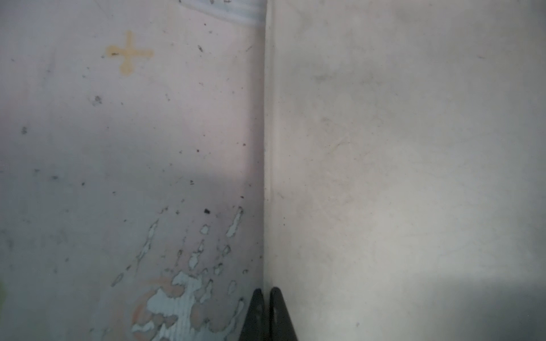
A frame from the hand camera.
[request] how far away is the tray at (384, 148) from the camera in this shot
A rough figure will do.
[reply] 11 centimeters.
[request] Report the depth value at the yellow cross at (128, 53). A rough figure will do.
[reply] 10 centimeters.
[request] What distance separates point (118, 42) from the camera? A rough figure will do.
[reply] 10 centimeters.
[request] Please report the distance between the lens and point (83, 241). A rough figure will do.
[reply] 9 centimeters.
[request] please estimate depth for point (155, 115)
A rough figure will do.
[reply] 10 centimeters.
[request] What's the spatial distance between the yellow cross at (128, 53) and the tray at (384, 148)? A rough figure will do.
[reply] 15 centimeters.
[request] Is it more than 20 centimeters from the camera to point (325, 255)? (Y/N)
[reply] N.
